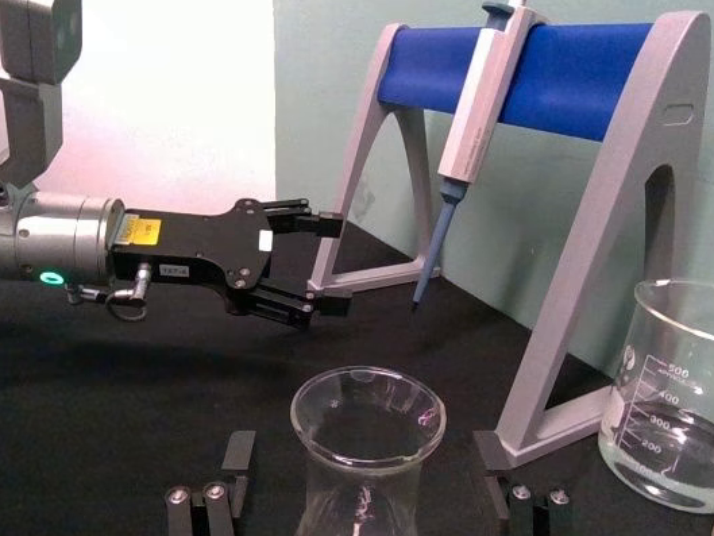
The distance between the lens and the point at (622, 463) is 33.4 cm.
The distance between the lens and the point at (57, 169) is 93.7 cm.
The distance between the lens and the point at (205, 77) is 95.9 cm.
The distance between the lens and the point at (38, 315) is 49.1 cm.
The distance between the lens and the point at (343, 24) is 75.9 cm.
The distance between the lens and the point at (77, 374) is 40.6 cm.
